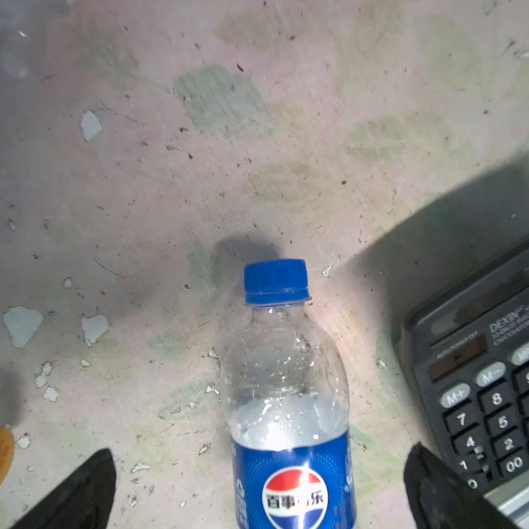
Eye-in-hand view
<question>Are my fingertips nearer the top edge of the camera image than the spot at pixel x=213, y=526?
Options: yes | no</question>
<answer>yes</answer>
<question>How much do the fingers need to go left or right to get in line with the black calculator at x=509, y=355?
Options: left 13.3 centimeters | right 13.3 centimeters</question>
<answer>right 13.3 centimeters</answer>
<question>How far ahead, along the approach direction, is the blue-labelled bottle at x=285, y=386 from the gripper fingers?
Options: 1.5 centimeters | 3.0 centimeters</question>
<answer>3.0 centimeters</answer>
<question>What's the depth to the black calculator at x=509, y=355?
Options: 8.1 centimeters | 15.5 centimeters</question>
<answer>15.5 centimeters</answer>
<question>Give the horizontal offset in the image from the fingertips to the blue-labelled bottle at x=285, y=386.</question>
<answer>Right 1.2 centimeters.</answer>
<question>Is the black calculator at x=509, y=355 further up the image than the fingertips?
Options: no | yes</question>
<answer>yes</answer>
